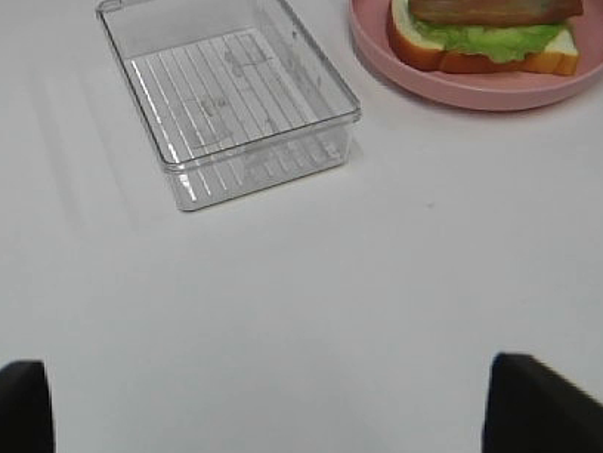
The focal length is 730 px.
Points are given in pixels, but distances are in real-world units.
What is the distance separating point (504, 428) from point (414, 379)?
290 mm

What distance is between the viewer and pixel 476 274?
0.44 meters

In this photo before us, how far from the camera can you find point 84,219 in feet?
1.53

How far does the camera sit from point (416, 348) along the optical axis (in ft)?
1.34

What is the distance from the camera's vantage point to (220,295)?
43.1 centimetres

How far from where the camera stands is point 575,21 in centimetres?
58.7

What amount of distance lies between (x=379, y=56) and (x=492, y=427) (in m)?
0.45

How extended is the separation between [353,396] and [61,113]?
0.999 feet

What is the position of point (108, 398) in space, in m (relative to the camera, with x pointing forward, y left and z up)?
(0.387, 0.103, -0.092)

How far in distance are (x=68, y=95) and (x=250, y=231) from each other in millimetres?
195

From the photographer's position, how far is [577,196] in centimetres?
48.4

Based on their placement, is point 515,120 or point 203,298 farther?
point 515,120

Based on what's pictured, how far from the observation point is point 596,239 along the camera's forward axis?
462 mm

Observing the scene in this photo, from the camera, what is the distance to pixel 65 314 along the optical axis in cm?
42.0

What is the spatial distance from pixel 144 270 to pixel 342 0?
0.32 m

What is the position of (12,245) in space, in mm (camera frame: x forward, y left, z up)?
(453, 182, -12)

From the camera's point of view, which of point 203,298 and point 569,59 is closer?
point 203,298

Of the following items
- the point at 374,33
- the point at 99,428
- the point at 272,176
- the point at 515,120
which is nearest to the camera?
the point at 99,428

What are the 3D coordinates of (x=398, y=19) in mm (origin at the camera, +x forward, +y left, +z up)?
(568, -75, 160)

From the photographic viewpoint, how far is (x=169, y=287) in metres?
0.43

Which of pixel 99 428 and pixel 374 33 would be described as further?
pixel 374 33

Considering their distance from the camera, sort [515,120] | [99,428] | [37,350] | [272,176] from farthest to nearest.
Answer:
[515,120] > [272,176] > [37,350] > [99,428]

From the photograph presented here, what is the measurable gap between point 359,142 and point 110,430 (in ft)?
0.84
